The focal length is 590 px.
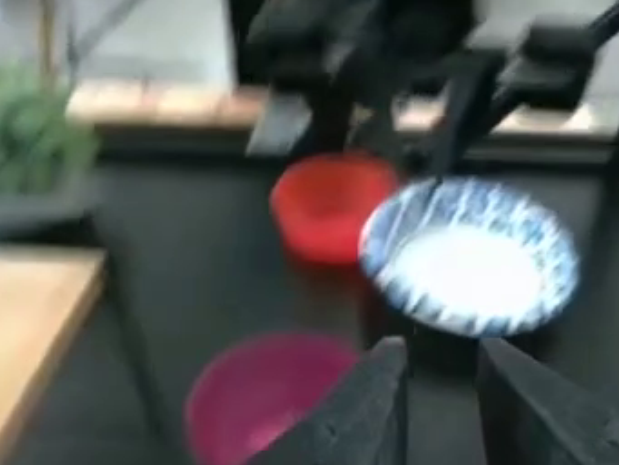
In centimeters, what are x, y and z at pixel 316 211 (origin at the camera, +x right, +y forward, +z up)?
(1.0, 62.5, 2.1)

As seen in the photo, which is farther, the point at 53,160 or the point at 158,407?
the point at 53,160

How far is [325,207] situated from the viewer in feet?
2.059

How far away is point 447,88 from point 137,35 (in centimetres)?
353.4

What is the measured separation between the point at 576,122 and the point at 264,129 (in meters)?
0.427

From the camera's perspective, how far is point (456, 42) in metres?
0.317

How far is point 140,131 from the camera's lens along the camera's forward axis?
0.766 meters

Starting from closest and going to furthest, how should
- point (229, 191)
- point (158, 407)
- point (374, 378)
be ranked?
point (374, 378) < point (158, 407) < point (229, 191)

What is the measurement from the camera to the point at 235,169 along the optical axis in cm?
70.8

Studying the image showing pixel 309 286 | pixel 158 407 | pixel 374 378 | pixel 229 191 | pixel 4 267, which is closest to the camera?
pixel 374 378

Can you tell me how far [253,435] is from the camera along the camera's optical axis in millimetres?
413

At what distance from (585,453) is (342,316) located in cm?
45.1

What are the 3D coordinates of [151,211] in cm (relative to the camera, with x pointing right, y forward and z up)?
(-16.1, 64.2, 2.1)

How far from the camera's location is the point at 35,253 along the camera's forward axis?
58.7cm

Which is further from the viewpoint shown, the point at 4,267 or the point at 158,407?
the point at 158,407

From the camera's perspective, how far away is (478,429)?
16.09 inches

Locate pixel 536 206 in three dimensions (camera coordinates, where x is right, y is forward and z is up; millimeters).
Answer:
(260, 647, 31)

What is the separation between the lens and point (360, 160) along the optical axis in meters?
0.633

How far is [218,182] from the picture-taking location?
68.6 cm

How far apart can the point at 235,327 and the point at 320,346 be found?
0.107m

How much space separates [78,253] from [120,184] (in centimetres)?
12.2

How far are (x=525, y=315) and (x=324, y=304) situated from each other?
0.570 feet

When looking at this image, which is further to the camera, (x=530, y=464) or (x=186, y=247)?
(x=186, y=247)
